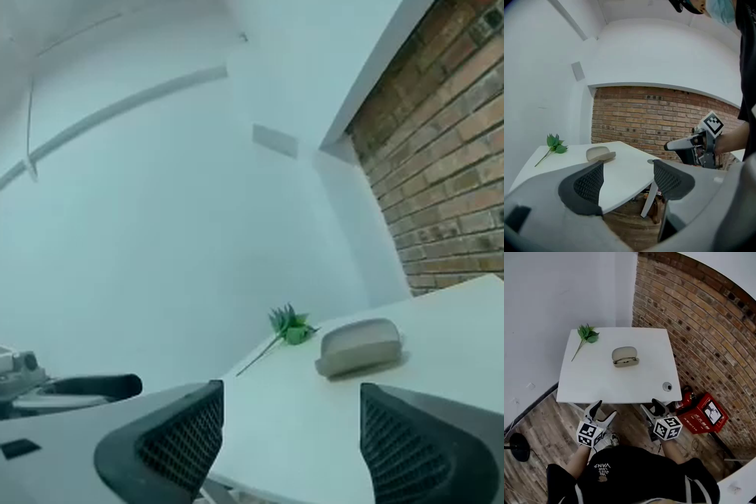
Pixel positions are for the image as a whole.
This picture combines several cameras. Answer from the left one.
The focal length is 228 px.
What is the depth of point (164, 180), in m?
0.950
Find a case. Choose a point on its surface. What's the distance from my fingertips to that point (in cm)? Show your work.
Where the fingertips would meet: at (269, 377), depth ~ 10.7 cm
Case: at (358, 346), depth ~ 38.5 cm
Ahead = object depth - fingertip depth = 38.5 - 10.7 = 27.8 cm
Right of the fingertips ~ 14.0 cm
Down from the fingertips ~ 8.2 cm
Total distance = sqrt(ahead**2 + right**2 + down**2) = sqrt(27.8**2 + 14.0**2 + 8.2**2) = 32.2 cm
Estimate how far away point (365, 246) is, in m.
0.922
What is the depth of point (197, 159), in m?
0.976
